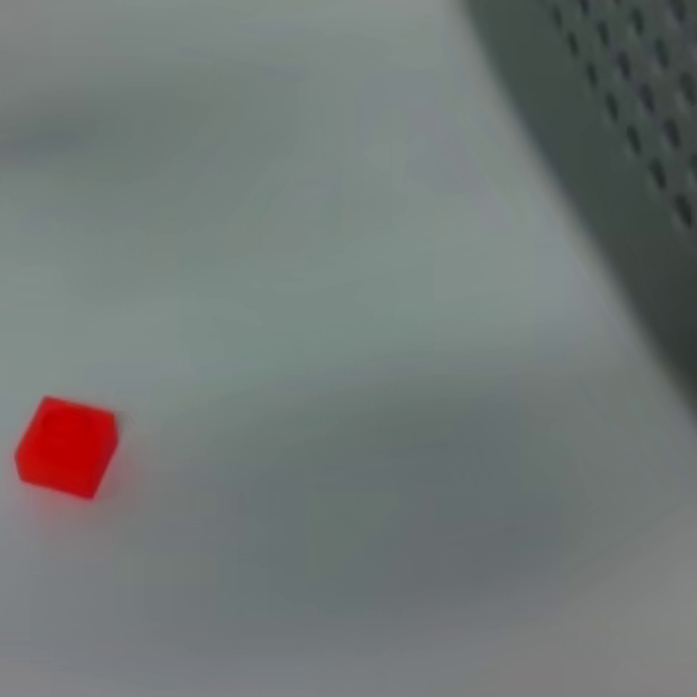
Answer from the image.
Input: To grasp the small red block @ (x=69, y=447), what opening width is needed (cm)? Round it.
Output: 2
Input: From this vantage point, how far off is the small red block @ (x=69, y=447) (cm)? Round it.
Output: 23
